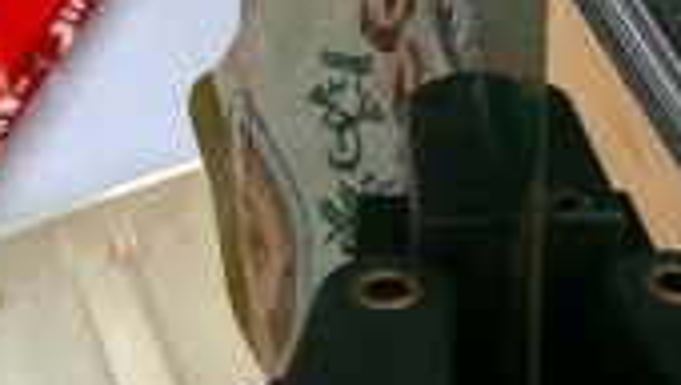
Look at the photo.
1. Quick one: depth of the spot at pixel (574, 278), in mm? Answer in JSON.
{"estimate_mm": 78}
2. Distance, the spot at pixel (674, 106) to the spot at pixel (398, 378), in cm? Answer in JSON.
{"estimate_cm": 133}
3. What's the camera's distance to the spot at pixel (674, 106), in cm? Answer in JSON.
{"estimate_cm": 129}
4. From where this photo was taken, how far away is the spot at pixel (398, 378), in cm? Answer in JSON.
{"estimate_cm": 6}
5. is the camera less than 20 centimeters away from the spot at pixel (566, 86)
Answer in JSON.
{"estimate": false}
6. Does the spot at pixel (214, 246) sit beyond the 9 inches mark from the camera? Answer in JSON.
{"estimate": true}
